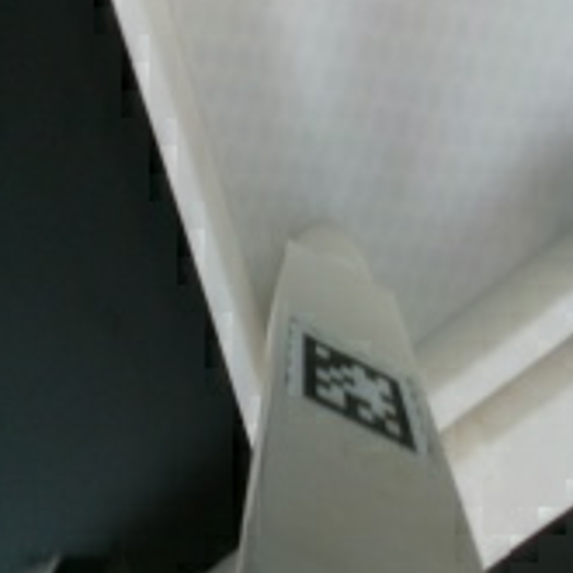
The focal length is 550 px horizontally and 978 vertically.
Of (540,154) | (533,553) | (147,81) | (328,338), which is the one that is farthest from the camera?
(533,553)

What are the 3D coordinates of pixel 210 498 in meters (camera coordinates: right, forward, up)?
(-0.026, 0.190, -0.041)

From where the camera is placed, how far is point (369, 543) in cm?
7.2

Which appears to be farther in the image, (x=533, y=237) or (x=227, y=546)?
(x=227, y=546)

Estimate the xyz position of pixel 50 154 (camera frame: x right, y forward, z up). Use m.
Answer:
(-0.073, 0.176, 0.023)

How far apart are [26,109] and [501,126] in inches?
5.68

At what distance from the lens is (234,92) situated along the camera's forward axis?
166 millimetres

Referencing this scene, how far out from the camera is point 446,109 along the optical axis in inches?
6.40

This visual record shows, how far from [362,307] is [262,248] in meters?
0.047

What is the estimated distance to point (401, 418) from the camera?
0.323 feet

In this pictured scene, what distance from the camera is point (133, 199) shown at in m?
0.176

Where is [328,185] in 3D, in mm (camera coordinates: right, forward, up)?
(13, 168, 17)

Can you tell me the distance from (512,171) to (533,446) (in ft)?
0.154

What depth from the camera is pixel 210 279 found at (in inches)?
5.86

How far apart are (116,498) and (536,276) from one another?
0.469ft

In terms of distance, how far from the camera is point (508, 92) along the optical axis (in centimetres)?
16.1

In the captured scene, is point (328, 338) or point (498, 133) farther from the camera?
point (498, 133)

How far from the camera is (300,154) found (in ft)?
0.548

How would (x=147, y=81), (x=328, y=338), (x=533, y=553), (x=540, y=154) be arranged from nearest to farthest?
(x=328, y=338), (x=147, y=81), (x=540, y=154), (x=533, y=553)

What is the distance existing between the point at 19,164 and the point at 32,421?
48 millimetres

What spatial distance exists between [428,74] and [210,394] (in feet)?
0.298

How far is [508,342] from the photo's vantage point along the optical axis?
14.6 cm

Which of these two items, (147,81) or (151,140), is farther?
(151,140)
